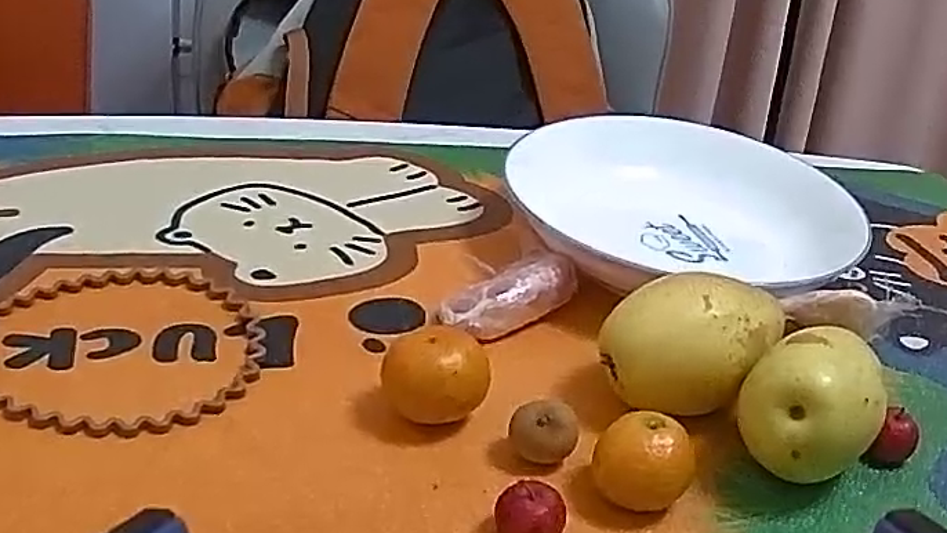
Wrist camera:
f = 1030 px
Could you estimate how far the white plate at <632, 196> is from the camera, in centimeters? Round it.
Close to 61 cm.
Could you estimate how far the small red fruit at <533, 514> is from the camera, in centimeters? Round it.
Close to 36 cm.
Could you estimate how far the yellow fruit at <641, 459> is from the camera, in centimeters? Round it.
Close to 38 cm.
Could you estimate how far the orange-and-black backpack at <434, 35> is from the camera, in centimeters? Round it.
Close to 92 cm.
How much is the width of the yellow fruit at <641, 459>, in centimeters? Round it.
The yellow fruit at <641, 459>: about 4 cm.
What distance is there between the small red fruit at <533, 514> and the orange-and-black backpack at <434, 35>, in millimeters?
approx 638 mm
